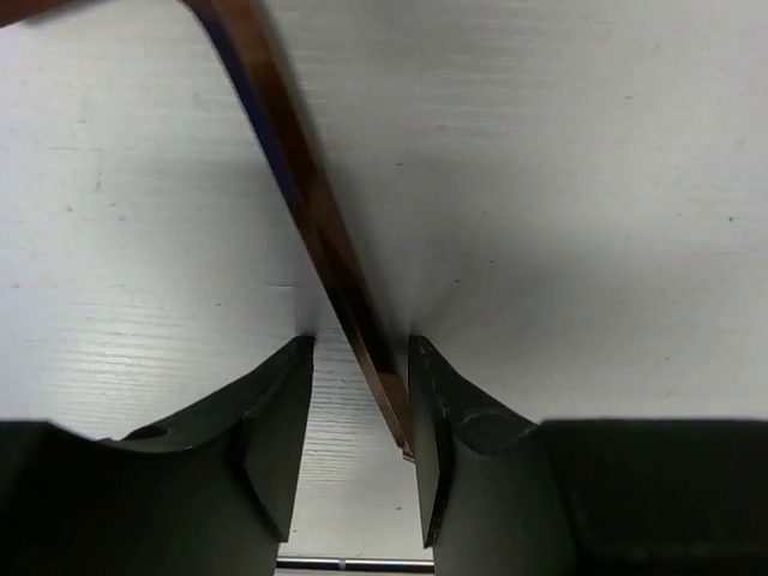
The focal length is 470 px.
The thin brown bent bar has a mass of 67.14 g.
Is the robot's tool lined up with the thin brown hex key located at (316,216), allowing 2 cm of error? Yes or no?
no
Distance the end effector must still advance to come level with the thin brown hex key located at (316,216)? Tell me briefly.
That'd be 0.6 cm.
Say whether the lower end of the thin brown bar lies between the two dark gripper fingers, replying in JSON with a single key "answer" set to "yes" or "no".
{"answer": "yes"}
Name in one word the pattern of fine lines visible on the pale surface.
Woodgrain
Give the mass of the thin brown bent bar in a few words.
67.14 g
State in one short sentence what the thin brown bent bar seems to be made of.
The bar seems to be made of metal.
